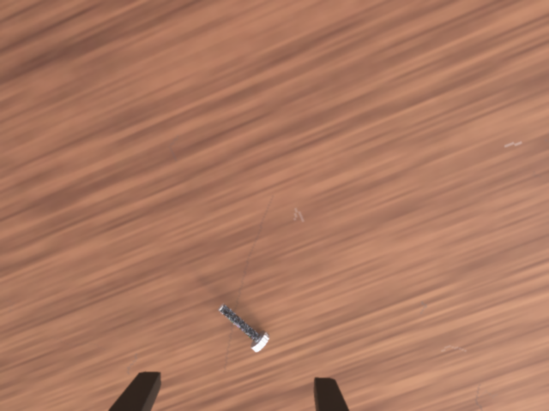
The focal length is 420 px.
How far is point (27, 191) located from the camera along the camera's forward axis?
134mm

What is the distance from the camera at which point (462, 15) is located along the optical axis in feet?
0.396

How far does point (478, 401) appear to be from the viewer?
14.8 cm

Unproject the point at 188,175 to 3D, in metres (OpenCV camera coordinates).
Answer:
(-0.027, -0.009, 0.132)

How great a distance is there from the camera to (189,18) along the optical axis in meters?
0.122

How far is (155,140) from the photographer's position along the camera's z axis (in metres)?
0.130

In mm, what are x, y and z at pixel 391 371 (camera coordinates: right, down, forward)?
(41, 58, 146)

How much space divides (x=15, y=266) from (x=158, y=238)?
0.162ft

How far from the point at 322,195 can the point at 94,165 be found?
0.237ft

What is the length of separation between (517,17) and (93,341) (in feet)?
0.552

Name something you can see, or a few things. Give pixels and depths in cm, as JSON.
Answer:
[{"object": "bolt", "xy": [246, 329], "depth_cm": 13.8}]

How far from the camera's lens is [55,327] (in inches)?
5.68

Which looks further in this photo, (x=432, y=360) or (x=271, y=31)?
(x=432, y=360)

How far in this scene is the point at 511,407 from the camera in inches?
5.85

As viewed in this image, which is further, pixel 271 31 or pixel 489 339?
pixel 489 339

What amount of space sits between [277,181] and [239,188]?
0.040ft

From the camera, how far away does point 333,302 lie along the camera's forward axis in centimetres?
14.1
